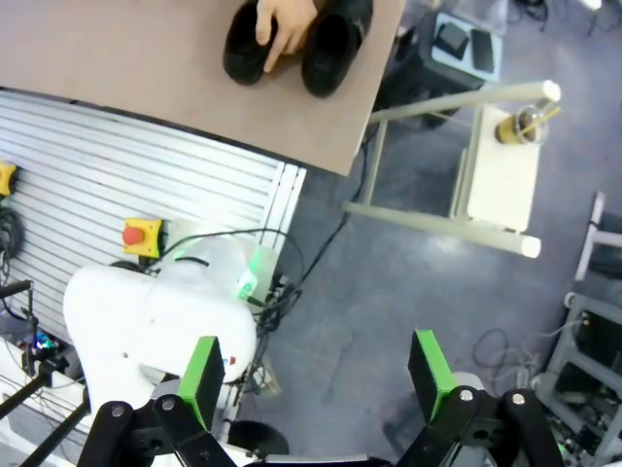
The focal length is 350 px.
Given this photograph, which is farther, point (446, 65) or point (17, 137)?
point (446, 65)

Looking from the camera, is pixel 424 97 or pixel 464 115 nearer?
pixel 424 97

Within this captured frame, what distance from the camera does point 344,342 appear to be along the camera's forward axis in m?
1.551

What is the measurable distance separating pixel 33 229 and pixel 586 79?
8.527ft

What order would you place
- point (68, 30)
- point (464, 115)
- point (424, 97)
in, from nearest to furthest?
point (68, 30)
point (424, 97)
point (464, 115)

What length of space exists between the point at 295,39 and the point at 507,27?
1581mm

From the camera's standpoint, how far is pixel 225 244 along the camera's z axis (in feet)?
2.357

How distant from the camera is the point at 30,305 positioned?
25.05 inches

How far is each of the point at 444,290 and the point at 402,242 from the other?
313 millimetres

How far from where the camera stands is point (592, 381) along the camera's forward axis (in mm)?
1422

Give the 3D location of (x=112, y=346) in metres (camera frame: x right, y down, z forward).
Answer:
(-0.224, 0.120, 0.344)

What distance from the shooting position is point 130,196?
0.727 m

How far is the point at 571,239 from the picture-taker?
155.2 cm

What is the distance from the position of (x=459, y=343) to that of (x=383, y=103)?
3.892ft

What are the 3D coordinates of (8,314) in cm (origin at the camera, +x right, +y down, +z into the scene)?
(-89.6, 22.1, 75.2)

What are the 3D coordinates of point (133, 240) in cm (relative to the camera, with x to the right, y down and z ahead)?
(-35.1, 0.1, 64.4)

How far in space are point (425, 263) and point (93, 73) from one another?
4.661 feet

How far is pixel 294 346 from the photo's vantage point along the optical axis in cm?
154.4

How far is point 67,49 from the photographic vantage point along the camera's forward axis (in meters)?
0.547

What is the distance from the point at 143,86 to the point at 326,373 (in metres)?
1.401

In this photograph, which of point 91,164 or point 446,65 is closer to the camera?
point 91,164

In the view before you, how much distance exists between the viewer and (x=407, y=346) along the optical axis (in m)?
1.568

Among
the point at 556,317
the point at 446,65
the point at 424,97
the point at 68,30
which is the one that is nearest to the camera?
the point at 68,30
